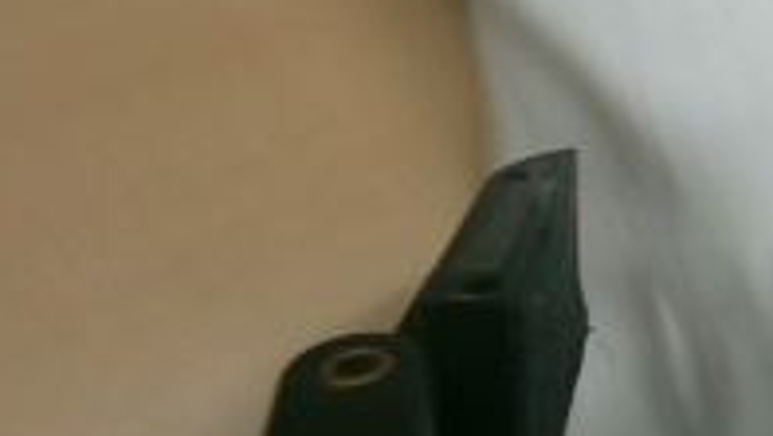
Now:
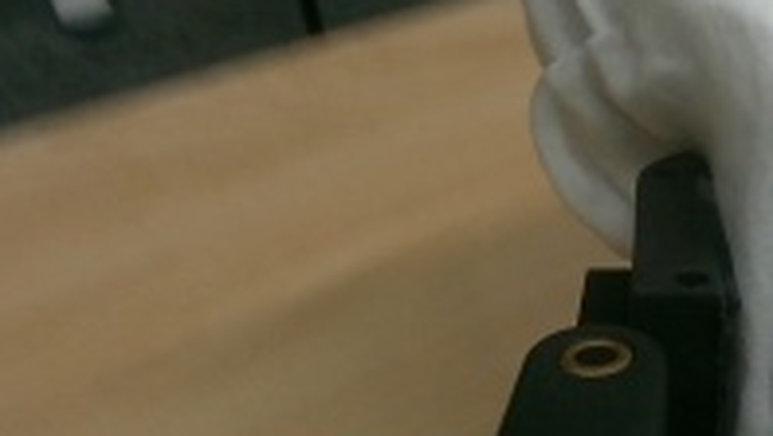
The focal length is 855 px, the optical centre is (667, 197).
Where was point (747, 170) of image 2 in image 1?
moved
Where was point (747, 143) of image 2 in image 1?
moved
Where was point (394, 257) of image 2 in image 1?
out of view
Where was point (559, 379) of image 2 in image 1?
on the gripper
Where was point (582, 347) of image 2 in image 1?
on the gripper
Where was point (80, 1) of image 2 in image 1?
out of view
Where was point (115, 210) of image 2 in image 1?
out of view
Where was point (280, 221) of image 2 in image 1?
out of view
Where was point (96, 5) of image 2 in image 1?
out of view
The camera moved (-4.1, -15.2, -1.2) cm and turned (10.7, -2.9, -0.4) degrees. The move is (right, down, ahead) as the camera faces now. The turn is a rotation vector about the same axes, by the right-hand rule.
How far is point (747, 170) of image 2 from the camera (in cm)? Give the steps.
Same point in image 1: it moved, so can't triangulate
Estimated depth ~ 9.0 cm
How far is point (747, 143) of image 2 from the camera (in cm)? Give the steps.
Same point in image 1: it moved, so can't triangulate
Estimated depth ~ 9.1 cm
